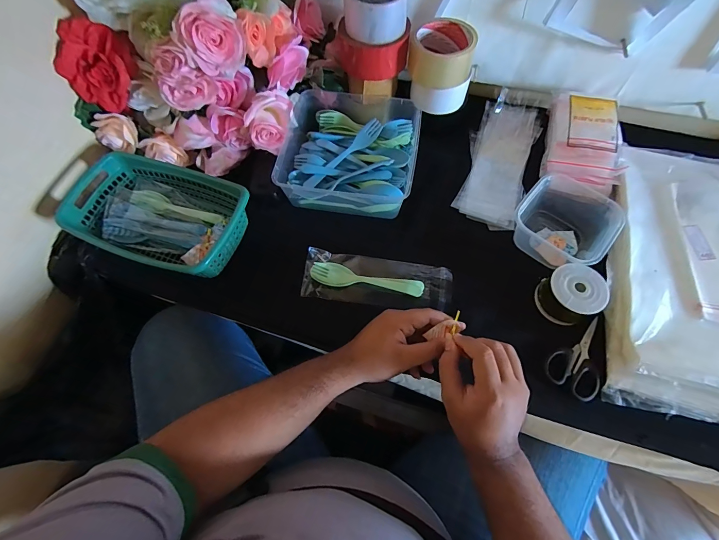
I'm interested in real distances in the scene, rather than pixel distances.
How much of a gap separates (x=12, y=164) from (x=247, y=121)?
34.0 centimetres

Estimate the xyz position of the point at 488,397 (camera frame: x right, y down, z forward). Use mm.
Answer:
(123, 122, 325)

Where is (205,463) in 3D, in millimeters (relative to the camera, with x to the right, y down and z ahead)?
(-151, 189, 331)

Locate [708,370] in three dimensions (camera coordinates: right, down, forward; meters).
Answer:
(0.388, 0.111, 0.376)

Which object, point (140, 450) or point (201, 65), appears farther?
point (201, 65)

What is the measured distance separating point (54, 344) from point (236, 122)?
0.458m

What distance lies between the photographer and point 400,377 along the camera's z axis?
50.0 centimetres

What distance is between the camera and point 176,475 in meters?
0.327

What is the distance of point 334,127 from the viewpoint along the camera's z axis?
0.578m

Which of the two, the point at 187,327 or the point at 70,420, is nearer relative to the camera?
the point at 187,327

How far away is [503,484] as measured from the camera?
0.327 meters

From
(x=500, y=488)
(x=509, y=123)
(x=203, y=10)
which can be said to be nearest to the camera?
(x=500, y=488)

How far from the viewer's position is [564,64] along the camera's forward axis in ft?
1.785

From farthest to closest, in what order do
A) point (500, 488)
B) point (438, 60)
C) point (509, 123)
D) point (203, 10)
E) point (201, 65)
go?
1. point (509, 123)
2. point (438, 60)
3. point (201, 65)
4. point (203, 10)
5. point (500, 488)

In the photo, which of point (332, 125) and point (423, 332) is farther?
point (332, 125)

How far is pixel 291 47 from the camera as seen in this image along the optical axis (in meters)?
0.495

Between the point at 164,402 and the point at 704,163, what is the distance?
0.873 meters

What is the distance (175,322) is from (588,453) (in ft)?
1.958

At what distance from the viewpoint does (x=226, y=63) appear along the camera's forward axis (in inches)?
17.62

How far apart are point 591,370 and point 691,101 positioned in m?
0.470

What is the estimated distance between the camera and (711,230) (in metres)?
0.466

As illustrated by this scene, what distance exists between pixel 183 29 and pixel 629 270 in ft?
2.065

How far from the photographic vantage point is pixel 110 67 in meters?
0.478
